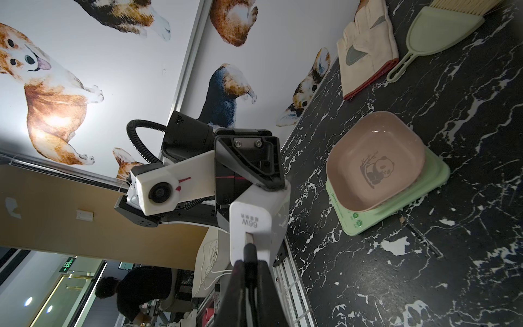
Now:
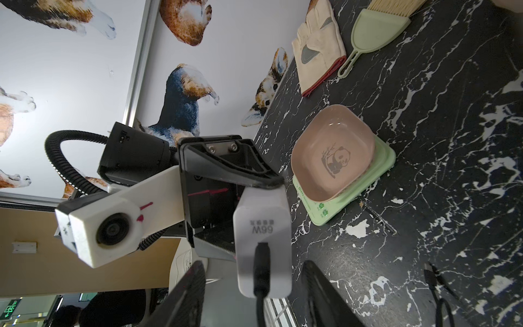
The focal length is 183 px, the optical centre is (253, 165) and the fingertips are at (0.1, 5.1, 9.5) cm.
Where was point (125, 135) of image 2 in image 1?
[181, 118]
